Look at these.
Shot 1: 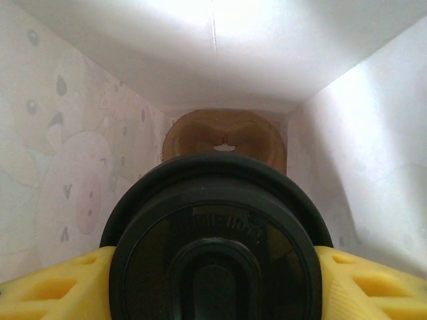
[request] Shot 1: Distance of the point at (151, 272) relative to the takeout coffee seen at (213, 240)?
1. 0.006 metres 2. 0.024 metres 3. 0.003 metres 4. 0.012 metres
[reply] 2
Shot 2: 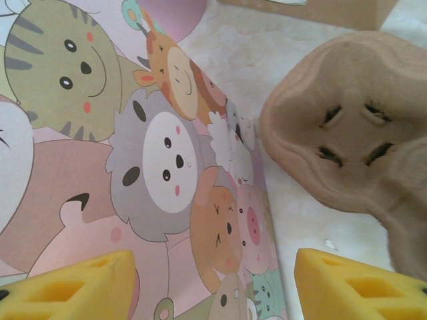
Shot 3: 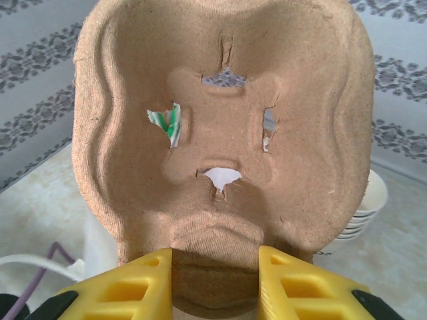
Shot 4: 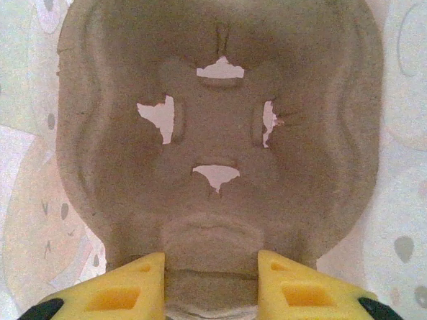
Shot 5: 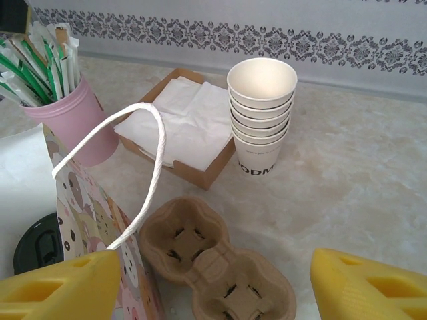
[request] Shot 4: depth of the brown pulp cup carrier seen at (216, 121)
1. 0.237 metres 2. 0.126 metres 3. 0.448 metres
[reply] 2
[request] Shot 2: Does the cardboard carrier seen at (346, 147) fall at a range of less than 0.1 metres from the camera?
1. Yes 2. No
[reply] 2
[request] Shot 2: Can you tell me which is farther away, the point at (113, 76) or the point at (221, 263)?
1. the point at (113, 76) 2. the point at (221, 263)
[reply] 2
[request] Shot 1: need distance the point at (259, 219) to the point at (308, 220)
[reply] 0.029 metres
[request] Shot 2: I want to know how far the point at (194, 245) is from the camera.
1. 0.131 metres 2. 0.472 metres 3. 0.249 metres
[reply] 1
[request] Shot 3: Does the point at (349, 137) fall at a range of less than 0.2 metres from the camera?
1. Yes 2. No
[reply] 1
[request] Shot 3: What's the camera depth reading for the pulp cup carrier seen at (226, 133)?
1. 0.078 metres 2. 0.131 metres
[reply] 2
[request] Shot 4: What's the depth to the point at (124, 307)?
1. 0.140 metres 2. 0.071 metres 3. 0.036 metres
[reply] 2
